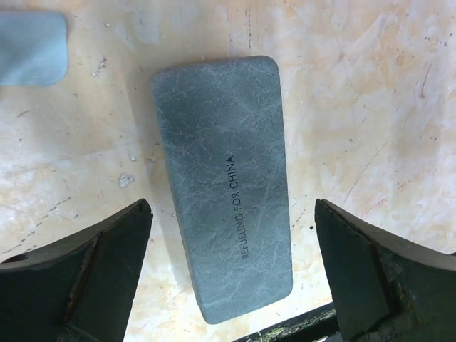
**Question:** Width of the dark grey case at (219,108) please. Measure in centimetres. Just the number.
**Answer:** 6.6

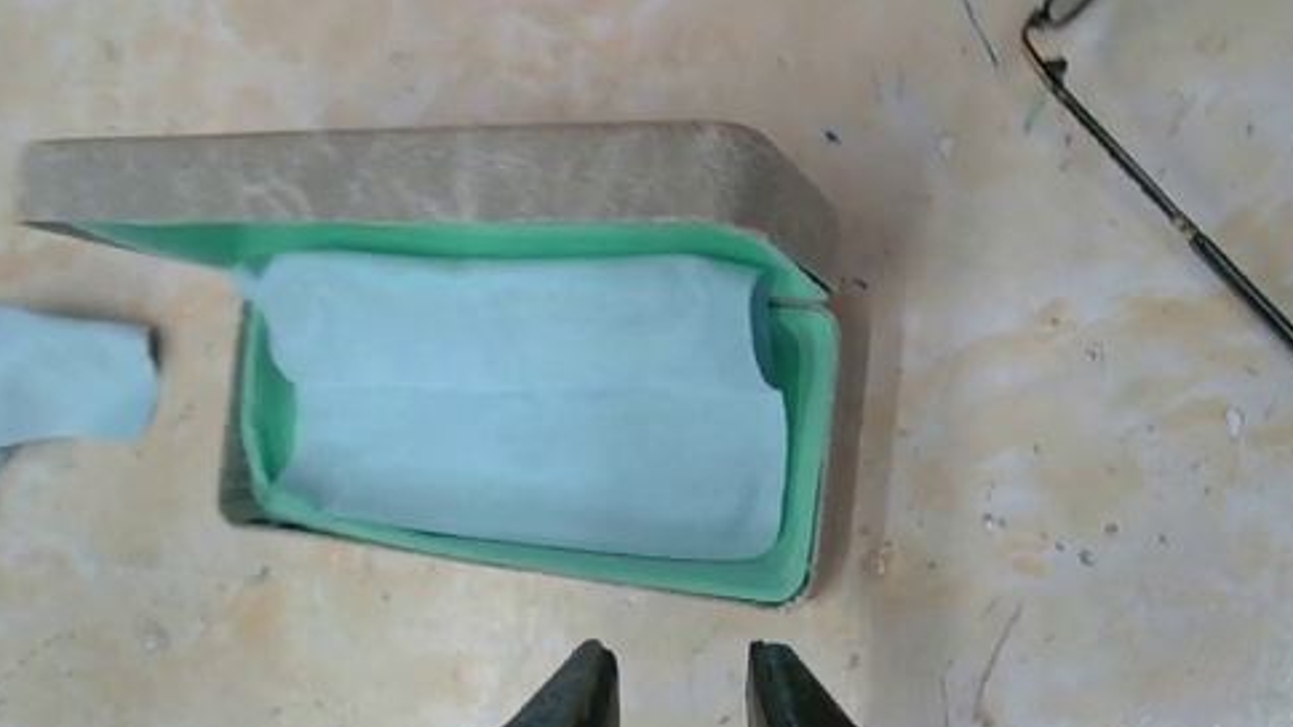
**Question:** Width of the light blue cloth at (586,404) please. Measure in centimetres. Just the number.
**Answer:** 6.8

